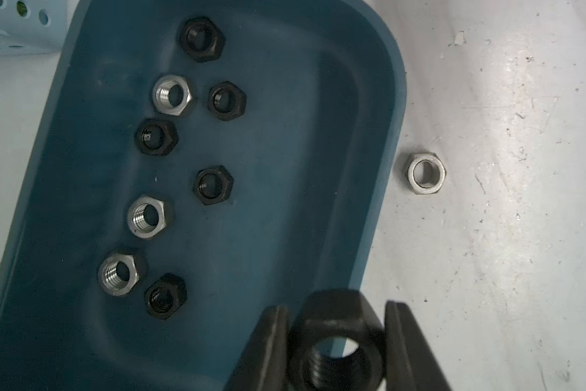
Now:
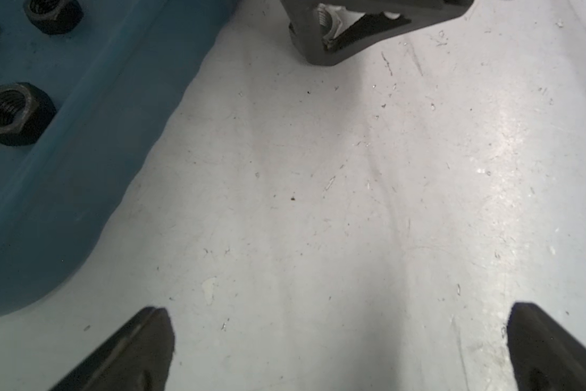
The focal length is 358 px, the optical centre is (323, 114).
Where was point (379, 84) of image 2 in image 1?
[477, 203]
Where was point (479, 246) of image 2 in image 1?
[552, 313]
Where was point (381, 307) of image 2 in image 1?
[491, 361]
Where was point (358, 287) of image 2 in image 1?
[475, 352]
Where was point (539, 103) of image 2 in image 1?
out of view
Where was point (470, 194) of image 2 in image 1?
[546, 280]
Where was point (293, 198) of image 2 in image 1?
[425, 301]
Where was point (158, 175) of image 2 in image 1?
hidden
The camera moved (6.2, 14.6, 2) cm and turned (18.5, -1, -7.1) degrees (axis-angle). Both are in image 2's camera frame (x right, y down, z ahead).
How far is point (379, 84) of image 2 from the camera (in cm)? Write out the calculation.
In image 1: (477, 203)
Lens distortion: small
Without the rotation = (477, 203) rotated by (-18.5, 1, 7.1) degrees = (488, 367)
Disparity in y = 367 - 84 = 283 px
Pixels from centre = 367 - 114 = 253 px
Depth = (focal length * move down - pixels from centre * move ahead) / disparity = (358 * 14.6 - 253 * 2) / 283 = (5226.8 - 506) / 283 = 4720.8 / 283 = 16.7 cm
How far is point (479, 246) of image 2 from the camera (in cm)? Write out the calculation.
In image 1: (552, 313)
Lens distortion: small, but non-square pixels can throw off triangulation
Depth ≈ 15.0 cm
